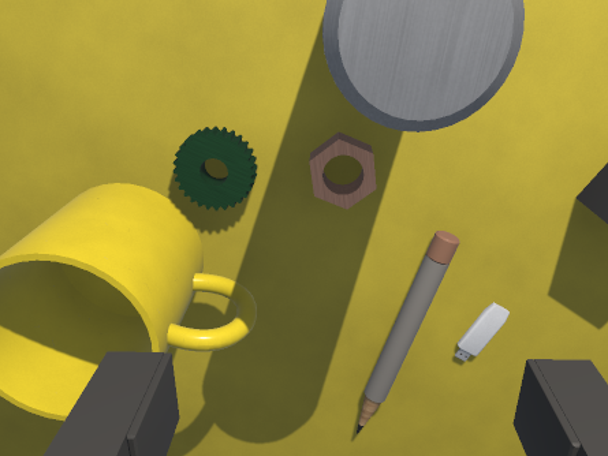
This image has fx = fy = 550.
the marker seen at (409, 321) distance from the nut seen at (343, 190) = 0.087 m.
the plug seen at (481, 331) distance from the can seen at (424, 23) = 0.228 m.
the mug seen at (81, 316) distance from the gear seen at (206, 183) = 0.108 m.
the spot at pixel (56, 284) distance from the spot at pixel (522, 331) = 0.273 m.
